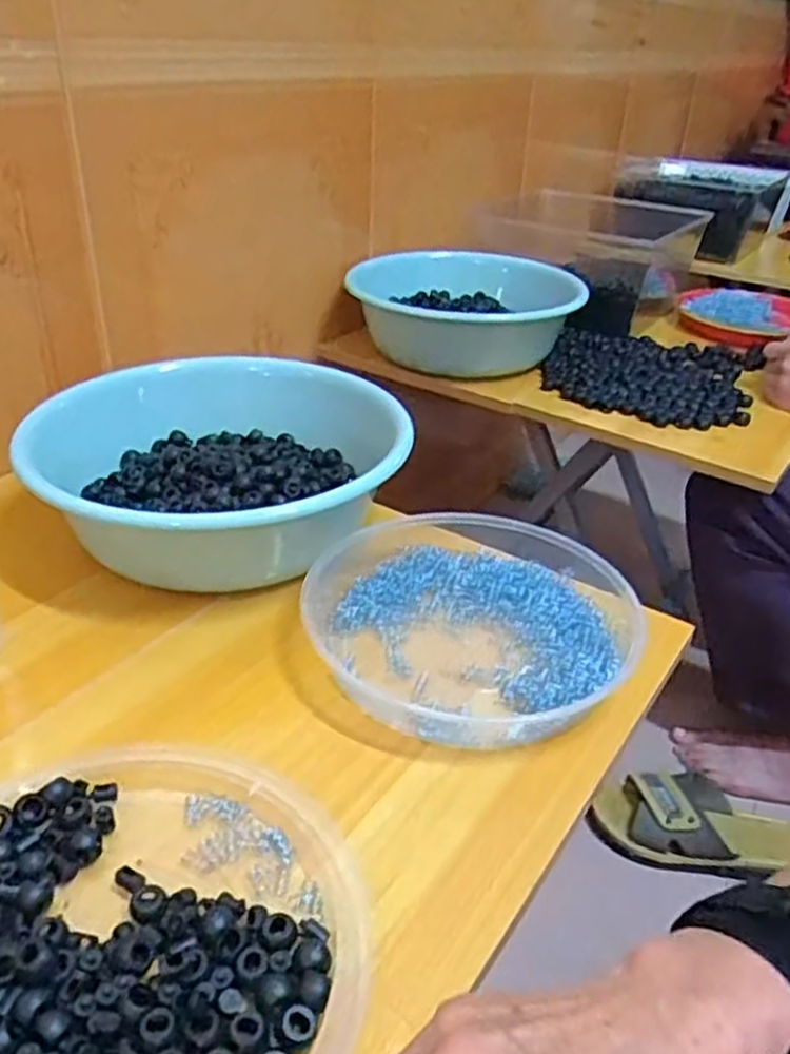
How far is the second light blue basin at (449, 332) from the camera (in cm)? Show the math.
Edge pixels: (344, 285), (588, 299)
Real size ≈ 31.5 cm
Size in pixels = √((588 − 344)² + (299 − 285)²) = 244 px
Focal length ≈ 810 px
Depth = focal length × real size ÷ size in pixels = 810 × 31.5 ÷ 244 = 104.6 cm
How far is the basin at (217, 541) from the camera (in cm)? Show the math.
Edge pixels: (10, 454), (411, 454)
Real size ≈ 32.4 cm
Size in pixels = 411 − 10 = 401 px
Depth = focal length × real size ÷ size in pixels = 810 × 32.4 ÷ 401 = 65.4 cm
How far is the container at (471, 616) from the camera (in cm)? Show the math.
Edge pixels: (303, 629), (646, 629)
Real size ≈ 24.0 cm
Size in pixels = 646 − 303 = 343 px
Depth = focal length × real size ÷ size in pixels = 810 × 24.0 ÷ 343 = 56.7 cm
